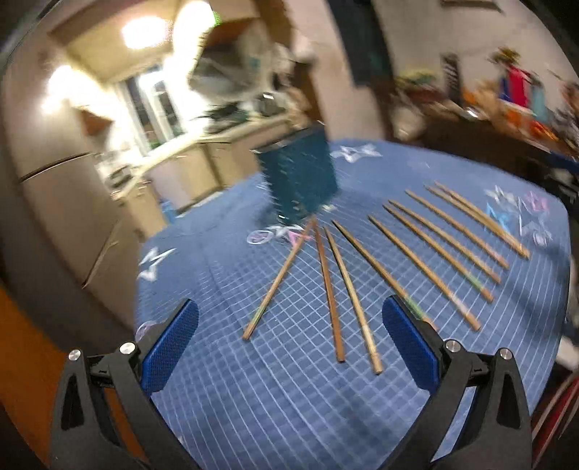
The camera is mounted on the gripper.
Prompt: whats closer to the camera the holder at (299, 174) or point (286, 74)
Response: The holder at (299, 174) is nearer the lens.

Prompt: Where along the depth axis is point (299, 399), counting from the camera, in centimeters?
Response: Around 16.5 cm.

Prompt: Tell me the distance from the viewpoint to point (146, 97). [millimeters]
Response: That's 2186 mm.

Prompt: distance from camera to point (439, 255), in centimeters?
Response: Estimated at 24.0 cm.

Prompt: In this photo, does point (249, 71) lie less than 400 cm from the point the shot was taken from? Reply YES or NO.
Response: YES.

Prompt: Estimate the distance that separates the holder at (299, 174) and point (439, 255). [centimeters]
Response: Somewhere around 25.0 cm.

